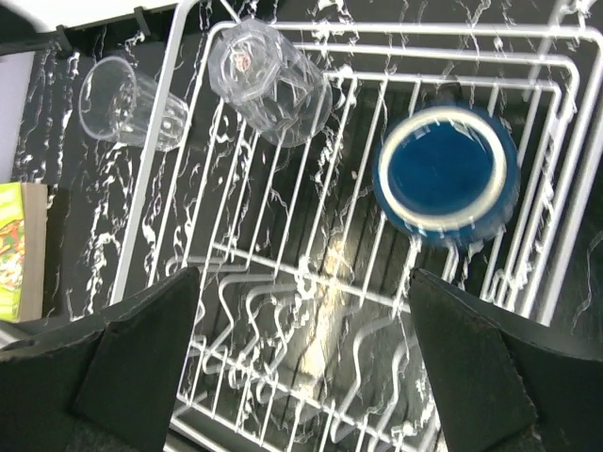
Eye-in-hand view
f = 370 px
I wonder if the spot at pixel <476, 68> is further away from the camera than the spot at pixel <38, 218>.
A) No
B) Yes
A) No
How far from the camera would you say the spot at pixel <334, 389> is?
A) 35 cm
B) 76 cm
A) 35 cm
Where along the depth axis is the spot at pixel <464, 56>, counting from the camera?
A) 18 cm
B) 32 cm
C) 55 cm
B) 32 cm
